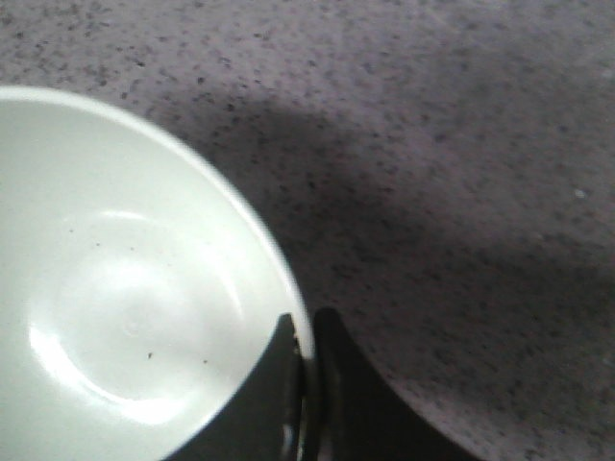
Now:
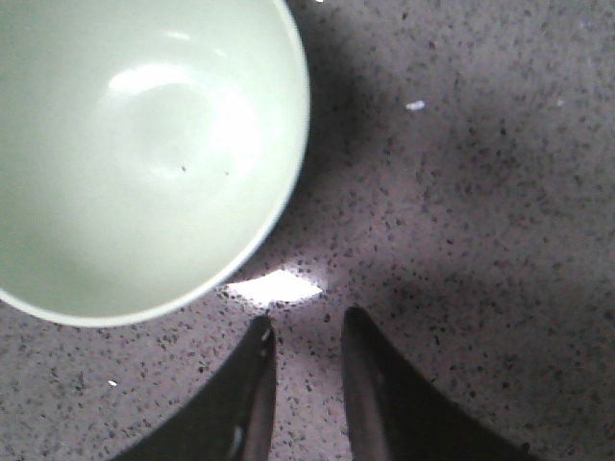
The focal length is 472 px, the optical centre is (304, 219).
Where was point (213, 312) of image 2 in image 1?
hidden
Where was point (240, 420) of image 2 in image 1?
on the gripper
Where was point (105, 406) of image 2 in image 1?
out of view
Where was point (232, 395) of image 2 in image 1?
on the gripper
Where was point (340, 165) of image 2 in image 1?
hidden
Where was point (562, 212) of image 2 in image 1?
[376, 258]
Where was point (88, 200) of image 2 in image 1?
out of view
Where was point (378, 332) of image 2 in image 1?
on the gripper
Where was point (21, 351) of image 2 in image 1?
out of view
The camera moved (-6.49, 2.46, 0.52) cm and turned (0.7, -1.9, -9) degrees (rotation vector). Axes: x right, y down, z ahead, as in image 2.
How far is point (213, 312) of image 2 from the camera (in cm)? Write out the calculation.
Same point in image 1: hidden, so can't triangulate
Depth by eye ≈ 19.7 cm
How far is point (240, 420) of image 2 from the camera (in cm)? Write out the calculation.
Same point in image 1: it moves with the camera, so can't triangulate
Depth by eye ≈ 7.1 cm
